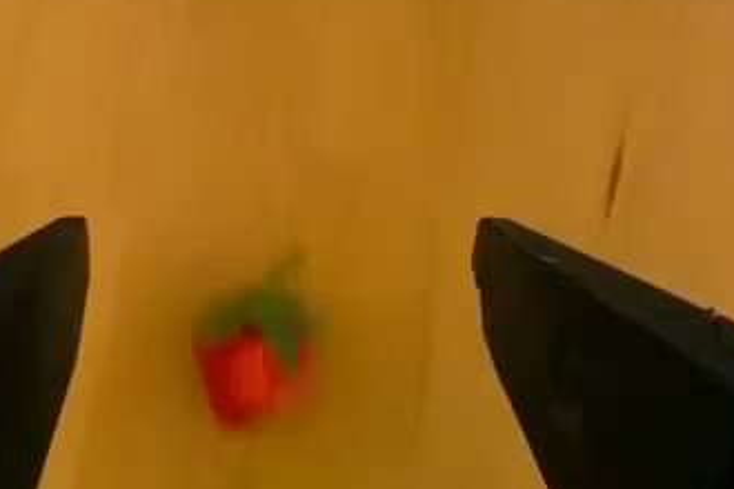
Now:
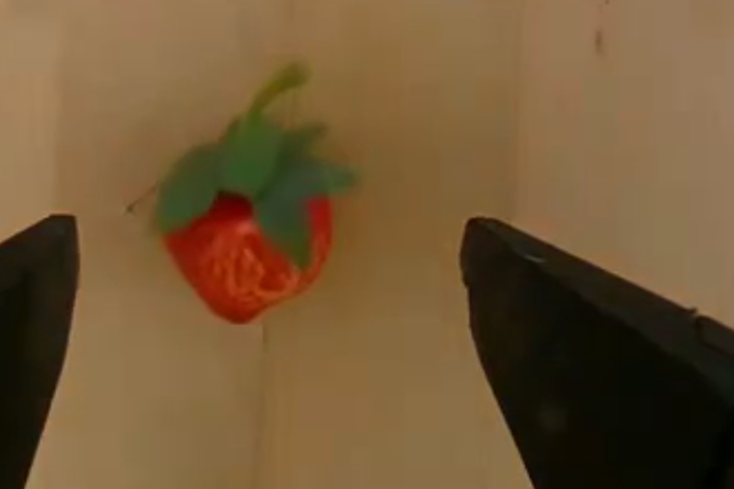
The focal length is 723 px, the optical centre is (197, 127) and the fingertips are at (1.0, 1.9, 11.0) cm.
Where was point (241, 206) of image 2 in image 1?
[256, 334]
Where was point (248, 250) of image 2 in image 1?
[258, 365]
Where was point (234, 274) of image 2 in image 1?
[245, 382]
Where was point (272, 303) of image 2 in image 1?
[269, 412]
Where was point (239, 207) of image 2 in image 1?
[254, 335]
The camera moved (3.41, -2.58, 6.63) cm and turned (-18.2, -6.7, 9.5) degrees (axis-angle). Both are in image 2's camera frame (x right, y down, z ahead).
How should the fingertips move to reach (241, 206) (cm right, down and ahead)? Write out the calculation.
In image 1: (256, 334)
Lens distortion: small
Without the rotation = (256, 334) rotated by (18.2, 6.7, -9.5) degrees = (353, 82)
Disparity in y = 82 - 206 = -124 px
Pixels from centre = 82 - 127 = -45 px
Depth = (focal length * move down - pixels from centre * move ahead) / disparity = (723 * (-2.58) - (-45) * 6.63) / (-124) = (-1865.34 - (-298.35)) / (-124) = -1566.99 / (-124) = 12.6 cm
Right of the camera = (x - centre x) * depth / focal length = (241 - 197) * 12.6 / 723 = 0.8 cm
Down from the camera = (y - centre y) * depth / focal length = (206 - 127) * 12.6 / 723 = 1.4 cm
Offset = (right, down, depth) - fingertips = (0.8, 1.4, 12.6) - (1.0, 1.9, 11.0) = (-0.2, -0.5, 1.6) cm
Between the fingers? no
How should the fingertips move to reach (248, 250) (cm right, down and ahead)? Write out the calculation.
In image 1: (258, 365)
Lens distortion: small
Without the rotation = (258, 365) rotated by (18.2, 6.7, -9.5) degrees = (358, 110)
Disparity in y = 110 - 250 = -140 px
Pixels from centre = 110 - 127 = -17 px
Depth = (focal length * move down - pixels from centre * move ahead) / disparity = (723 * (-2.58) - (-17) * 6.63) / (-140) = (-1865.34 - (-112.71)) / (-140) = -1752.63 / (-140) = 12.5 cm
Right of the camera = (x - centre x) * depth / focal length = (248 - 197) * 12.5 / 723 = 0.9 cm
Down from the camera = (y - centre y) * depth / focal length = (250 - 127) * 12.5 / 723 = 2.1 cm
Offset = (right, down, depth) - fingertips = (0.9, 2.1, 12.5) - (1.0, 1.9, 11.0) = (-0.1, 0.2, 1.5) cm
Between the fingers? maybe
